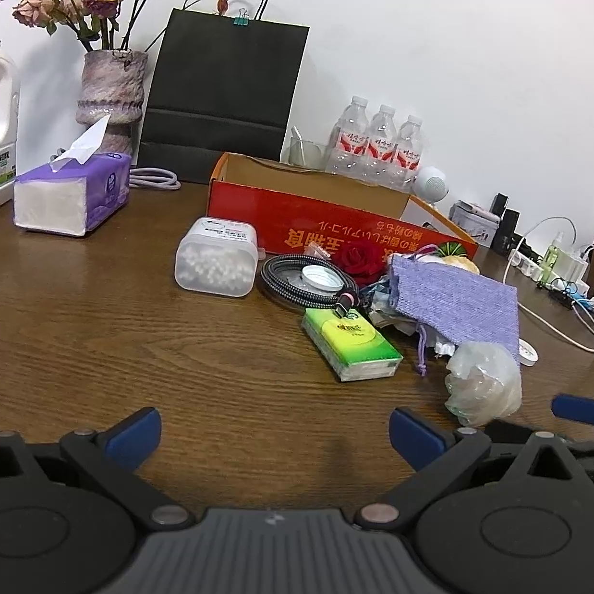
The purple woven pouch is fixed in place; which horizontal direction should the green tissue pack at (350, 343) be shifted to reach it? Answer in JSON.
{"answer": "right"}
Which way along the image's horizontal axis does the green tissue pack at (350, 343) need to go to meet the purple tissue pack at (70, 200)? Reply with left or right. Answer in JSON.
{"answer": "left"}
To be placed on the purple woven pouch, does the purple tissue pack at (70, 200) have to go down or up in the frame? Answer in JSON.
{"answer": "down"}
